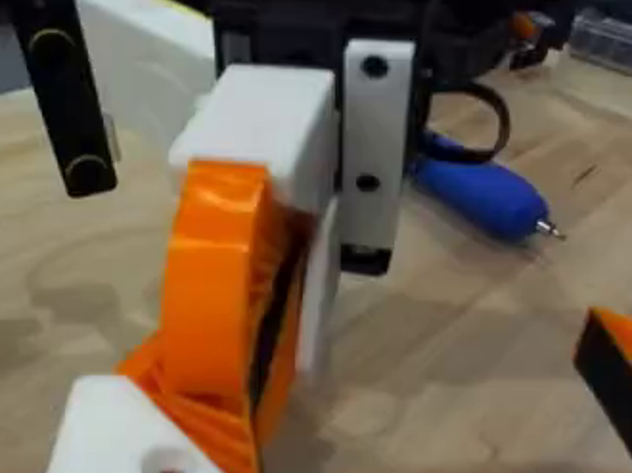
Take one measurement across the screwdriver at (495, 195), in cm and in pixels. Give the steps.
Real size ≈ 4.8 cm
Endpoints: (475, 225), (512, 171)
Apparent size = √((512 - 475)² + (225 - 171)²) = 65 px
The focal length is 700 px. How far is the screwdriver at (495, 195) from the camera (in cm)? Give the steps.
Depth = focal length · real size / apparent size = 700 · 4.8 / 65 = 51.7 cm
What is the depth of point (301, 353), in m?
0.221
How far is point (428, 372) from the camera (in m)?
0.420
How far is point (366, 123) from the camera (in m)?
0.210
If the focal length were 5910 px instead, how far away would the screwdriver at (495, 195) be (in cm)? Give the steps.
Depth = focal length · real size / apparent size = 5910 · 4.8 / 65 = 436.4 cm
